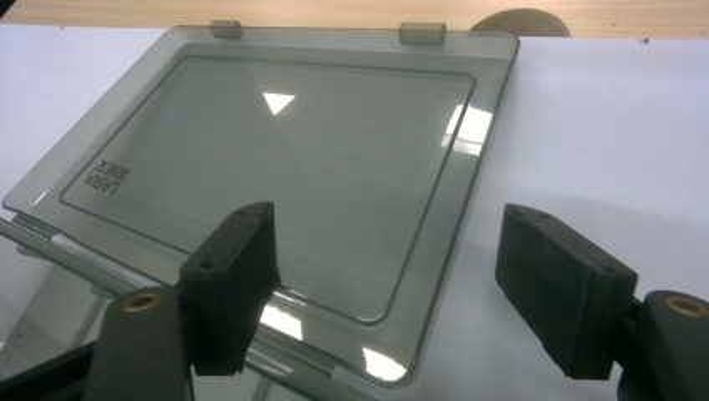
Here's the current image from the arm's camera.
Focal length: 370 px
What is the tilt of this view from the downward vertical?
30°
